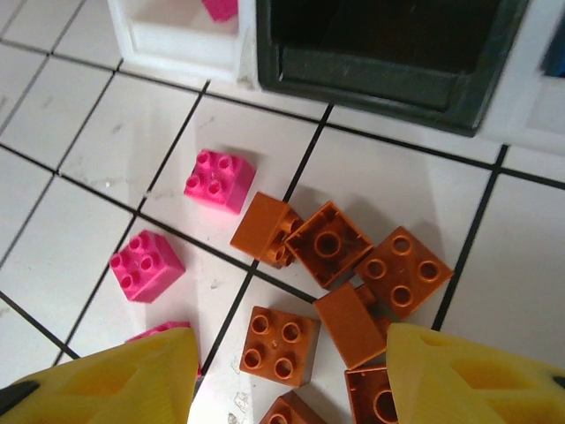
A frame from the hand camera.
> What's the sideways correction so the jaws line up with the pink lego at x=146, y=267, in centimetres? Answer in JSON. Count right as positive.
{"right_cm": -8.2}
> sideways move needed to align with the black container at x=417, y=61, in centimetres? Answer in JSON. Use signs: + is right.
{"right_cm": 6.0}
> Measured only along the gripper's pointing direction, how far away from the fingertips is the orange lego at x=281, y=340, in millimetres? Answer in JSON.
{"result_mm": 53}
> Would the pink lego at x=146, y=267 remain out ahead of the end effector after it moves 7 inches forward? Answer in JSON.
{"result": false}
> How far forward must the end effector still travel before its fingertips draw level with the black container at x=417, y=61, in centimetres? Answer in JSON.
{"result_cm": 10.8}
